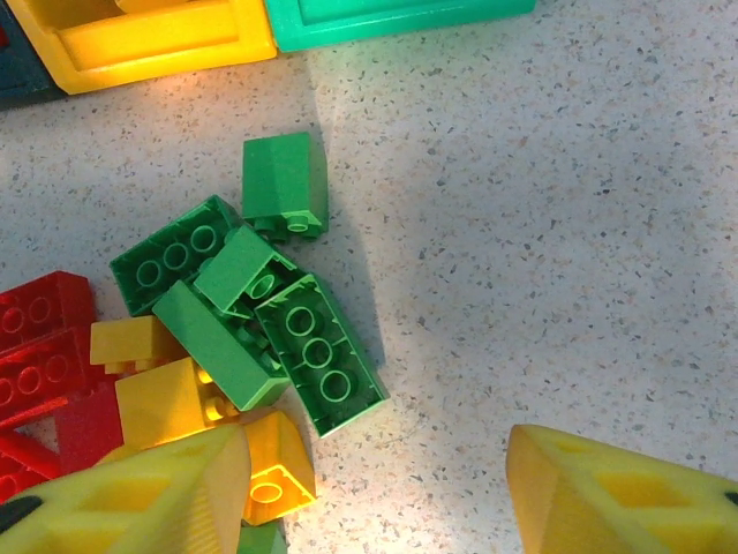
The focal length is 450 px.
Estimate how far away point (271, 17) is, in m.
0.206
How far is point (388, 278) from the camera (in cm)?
21.6
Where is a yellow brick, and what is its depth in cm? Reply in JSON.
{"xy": [167, 403], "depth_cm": 19.1}
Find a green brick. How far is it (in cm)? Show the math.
Position in the image: (236, 357)
Edge pixels: (174, 284), (276, 399)
Span in pixels = √((276 − 174)² + (399 − 284)²) = 154 px
Physical span ≈ 6.9 cm
Depth = focal length × physical span / span in pixels = 450 × 6.9 / 154 = 20.2 cm
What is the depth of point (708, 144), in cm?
19.9
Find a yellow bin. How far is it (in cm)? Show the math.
Position in the image: (93, 46)
Edge pixels: (34, 46), (275, 46)
Span in pixels = 275 − 34 = 241 px
Physical span ≈ 12.1 cm
Depth = focal length × physical span / span in pixels = 450 × 12.1 / 241 = 22.6 cm
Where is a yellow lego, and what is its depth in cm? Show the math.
Position in the image: (283, 478)
Edge pixels: (279, 411), (279, 516)
Span in pixels = 516 − 411 = 105 px
Physical span ≈ 4.5 cm
Depth = focal length × physical span / span in pixels = 450 × 4.5 / 105 = 19.3 cm
